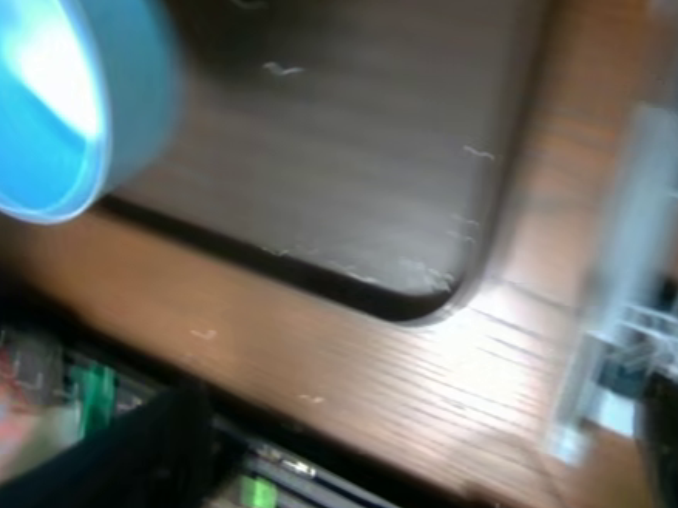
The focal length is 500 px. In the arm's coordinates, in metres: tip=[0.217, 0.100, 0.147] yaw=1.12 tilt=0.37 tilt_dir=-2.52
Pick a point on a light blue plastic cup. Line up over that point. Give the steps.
Light blue plastic cup: at (51, 85)
Where the gripper would land: (521, 228)
Gap right in the image ≈ -0.213 m
Gap up in the image ≈ 0.066 m
Image right, in the arm's axes = (cos(yaw), sin(yaw)) = (cos(1.12), sin(1.12)) = (0.436, 0.900)
Image up, in the arm's axes = (-sin(yaw), cos(yaw)) = (-0.900, 0.436)
Move = gap right * image right + gap up * image up = -0.213 * (0.436, 0.900) + 0.066 * (-0.900, 0.436) = (-0.152, -0.163) m
New position = tip + move = (0.217, 0.100) + (-0.152, -0.163) = (0.065, -0.063) m
Length of the move = sqrt((-0.152)^2 + (-0.163)^2) = 0.223 m
Lined up before the move (within 0.02 m)? 0.223 >= 0.02, so no
